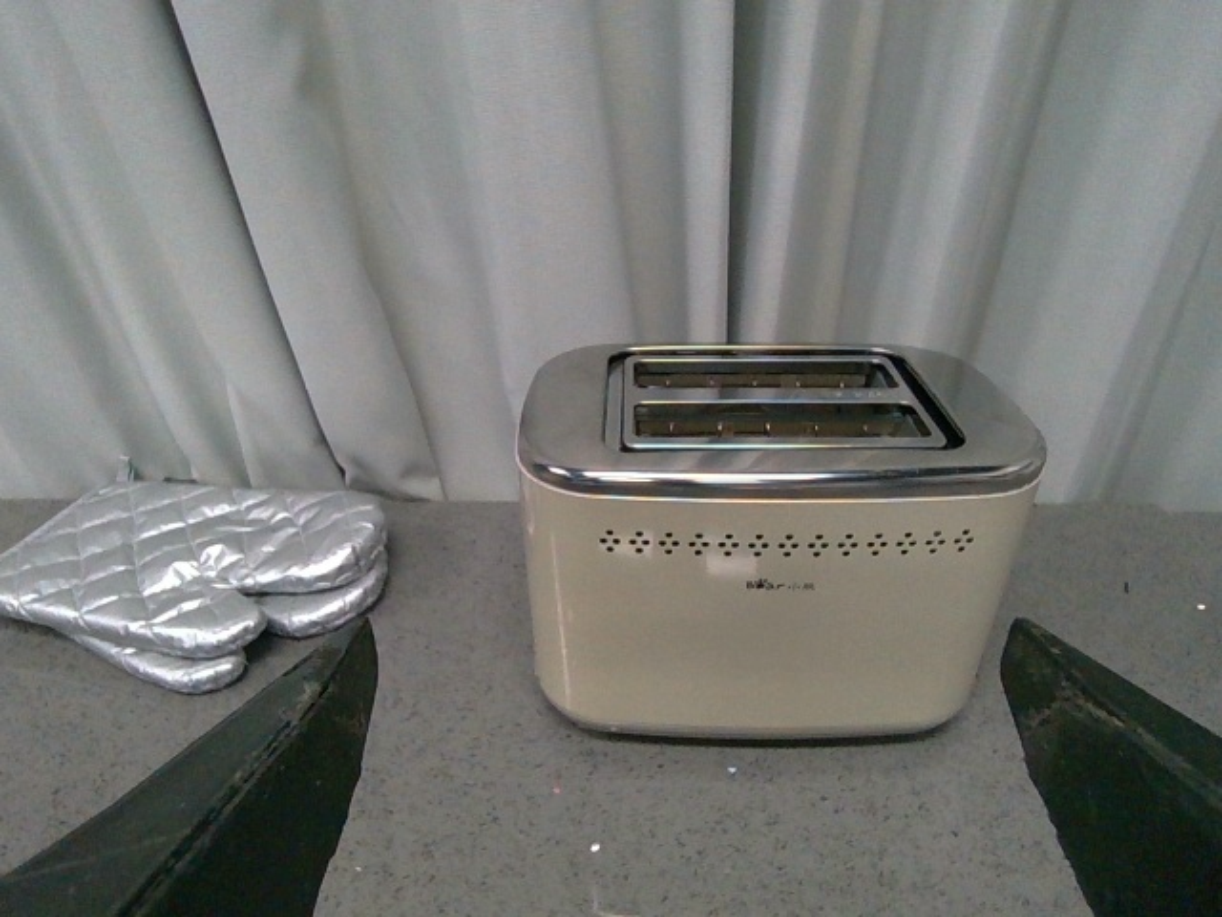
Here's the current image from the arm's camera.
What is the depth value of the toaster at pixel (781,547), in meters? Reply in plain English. In this image, the depth of the toaster at pixel (781,547) is roughly 0.340 meters.
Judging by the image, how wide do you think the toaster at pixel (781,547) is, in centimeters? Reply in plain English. The real-world width of the toaster at pixel (781,547) is close to 23.3 centimeters.
